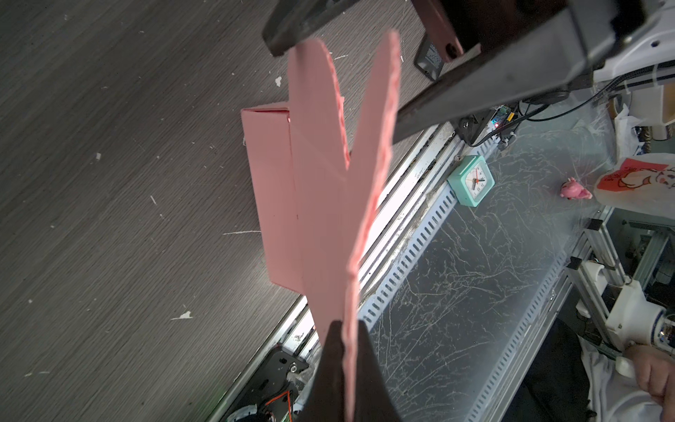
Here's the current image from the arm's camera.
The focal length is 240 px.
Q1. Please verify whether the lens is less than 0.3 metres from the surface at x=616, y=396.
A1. no

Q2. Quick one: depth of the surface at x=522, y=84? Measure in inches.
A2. 3.0

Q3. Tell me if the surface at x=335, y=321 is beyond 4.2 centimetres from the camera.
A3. yes

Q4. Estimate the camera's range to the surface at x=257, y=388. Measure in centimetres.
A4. 30.9

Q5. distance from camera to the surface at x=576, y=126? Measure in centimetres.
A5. 52.7

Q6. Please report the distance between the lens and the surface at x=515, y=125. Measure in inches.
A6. 17.5

